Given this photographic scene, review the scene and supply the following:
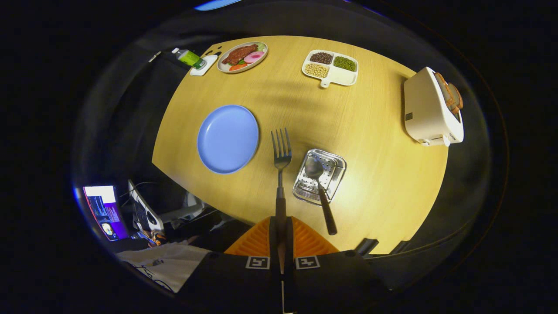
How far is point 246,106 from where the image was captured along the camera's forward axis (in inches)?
14.63

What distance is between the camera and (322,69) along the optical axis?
30.7 cm

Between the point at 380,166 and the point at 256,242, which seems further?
the point at 380,166

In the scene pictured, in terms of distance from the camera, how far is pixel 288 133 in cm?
35.0

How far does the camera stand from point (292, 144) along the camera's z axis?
34.9 centimetres

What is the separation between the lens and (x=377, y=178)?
30.2cm

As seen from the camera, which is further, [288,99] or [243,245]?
[288,99]

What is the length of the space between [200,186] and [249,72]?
1.532 feet

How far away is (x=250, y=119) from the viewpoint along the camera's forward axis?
1.181 feet

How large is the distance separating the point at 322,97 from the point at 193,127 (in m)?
0.439

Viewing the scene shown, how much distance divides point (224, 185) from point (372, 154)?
1.375 ft

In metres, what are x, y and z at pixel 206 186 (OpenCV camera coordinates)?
(-0.247, 0.089, 0.418)

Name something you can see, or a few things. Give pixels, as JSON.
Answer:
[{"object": "holder", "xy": [319, 175]}]

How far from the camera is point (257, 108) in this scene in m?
0.364

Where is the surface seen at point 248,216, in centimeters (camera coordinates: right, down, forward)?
(-9.8, 18.2, 38.8)

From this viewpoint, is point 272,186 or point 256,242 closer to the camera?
point 256,242

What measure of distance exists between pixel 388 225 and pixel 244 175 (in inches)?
18.11

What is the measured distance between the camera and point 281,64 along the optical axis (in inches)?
13.49
